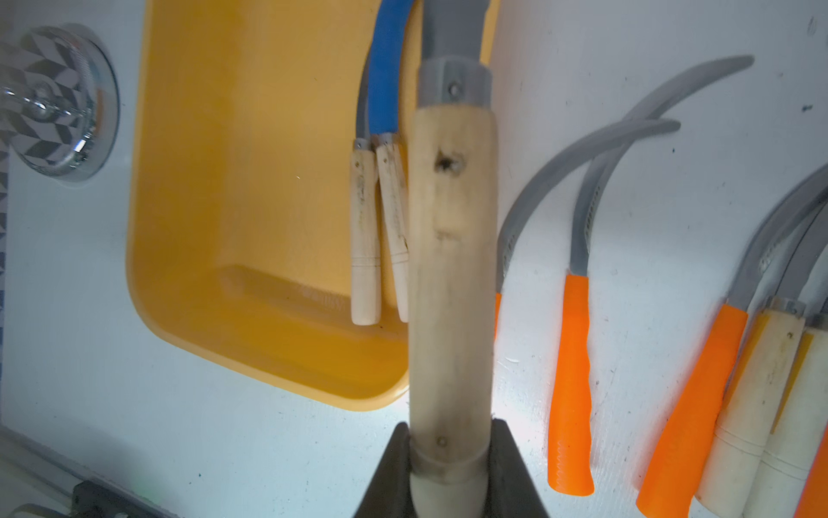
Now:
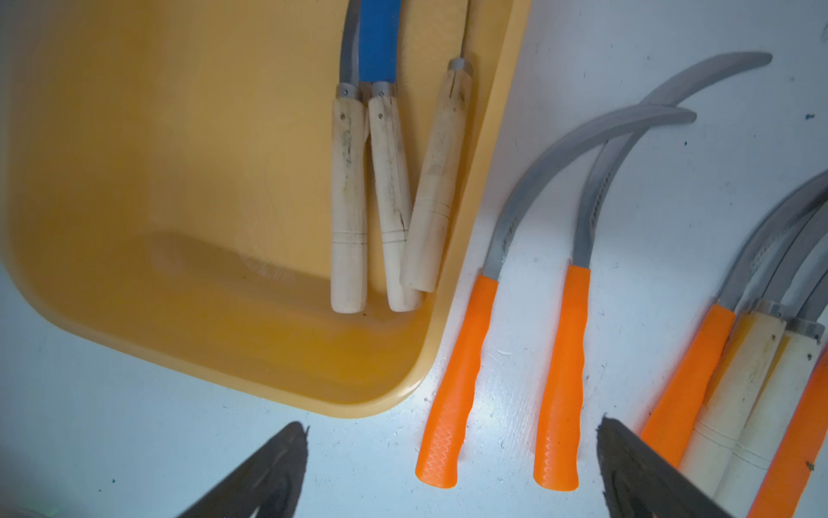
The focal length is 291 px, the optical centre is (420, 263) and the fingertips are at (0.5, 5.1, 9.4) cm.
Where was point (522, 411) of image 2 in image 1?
[535, 417]
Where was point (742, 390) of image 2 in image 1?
[761, 392]
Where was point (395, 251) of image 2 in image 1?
[401, 270]
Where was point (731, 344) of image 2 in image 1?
[746, 344]
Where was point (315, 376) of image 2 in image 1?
[337, 377]
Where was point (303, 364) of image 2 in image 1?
[329, 368]
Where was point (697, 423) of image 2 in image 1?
[718, 428]
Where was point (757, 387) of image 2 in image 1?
[779, 389]
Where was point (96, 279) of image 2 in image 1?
[185, 303]
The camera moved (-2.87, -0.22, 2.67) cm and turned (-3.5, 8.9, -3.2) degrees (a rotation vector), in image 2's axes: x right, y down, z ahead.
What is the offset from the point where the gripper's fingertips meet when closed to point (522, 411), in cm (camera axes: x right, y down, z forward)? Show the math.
Same point in image 1: (535, 417)
Lens distortion: small
With the camera's turn undone = (535, 417) rotated by (3.5, -8.9, 3.2) degrees = (475, 393)
Shift in x = 475 - 522 = -47 px
Pixels from centre = 475 - 420 = 55 px
Depth = (focal length * move right - pixels from centre * move ahead) / shift = (291 * (-2.87) - 55 * 2.67) / (-47) = (-835.17 - 146.85) / (-47) = -982.02 / (-47) = 20.9 cm
Right of the camera ~ 7.3 cm
Down from the camera ~ 9.9 cm
Offset = (right, down, depth) - fingertips = (7.3, 9.9, 20.9) - (0.5, 5.1, 9.4) = (6.8, 4.8, 11.5) cm
Between the fingers? no
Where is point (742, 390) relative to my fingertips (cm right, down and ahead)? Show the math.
Same point in image 1: (761, 392)
Lens distortion: small
With the camera's turn undone = (761, 392) rotated by (3.5, -8.9, 3.2) degrees = (658, 369)
Shift in x = 658 - 742 = -84 px
Pixels from centre = 658 - 420 = 238 px
Depth = (focal length * move right - pixels from centre * move ahead) / shift = (291 * (-2.87) - 238 * 2.67) / (-84) = (-835.17 - 635.46) / (-84) = -1470.63 / (-84) = 17.5 cm
Right of the camera ~ 19.5 cm
Down from the camera ~ 7.1 cm
Offset = (right, down, depth) - fingertips = (19.5, 7.1, 17.5) - (0.5, 5.1, 9.4) = (19.0, 2.0, 8.1) cm
Between the fingers? no
